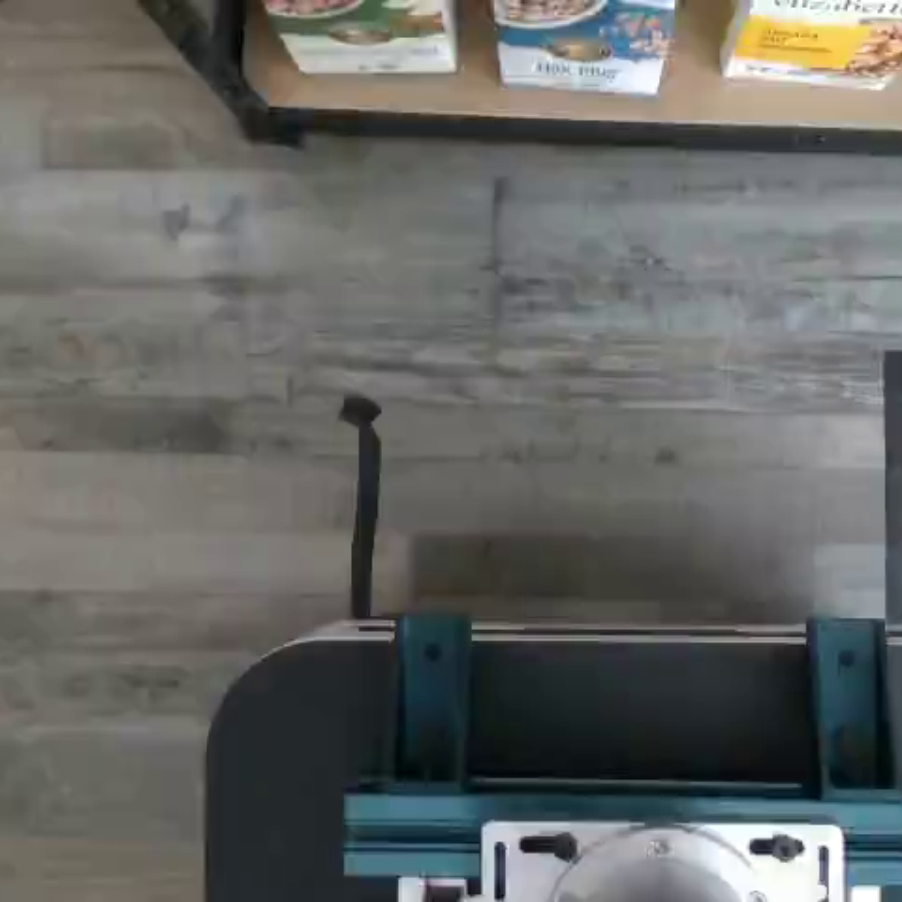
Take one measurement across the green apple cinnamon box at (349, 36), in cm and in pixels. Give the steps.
Real size ≈ 13.9 cm
Opposite edges: (280, 36), (453, 36)
Apparent size = 453 - 280 = 173 px
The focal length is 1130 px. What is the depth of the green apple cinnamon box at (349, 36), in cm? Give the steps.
Depth = focal length * real size / apparent size = 1130 * 13.9 / 173 = 90.8 cm
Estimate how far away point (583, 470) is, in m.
1.003
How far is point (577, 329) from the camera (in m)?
1.001
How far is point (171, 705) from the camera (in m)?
1.006
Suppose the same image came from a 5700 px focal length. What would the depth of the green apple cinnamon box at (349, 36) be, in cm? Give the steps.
Depth = focal length * real size / apparent size = 5700 * 13.9 / 173 = 458.0 cm
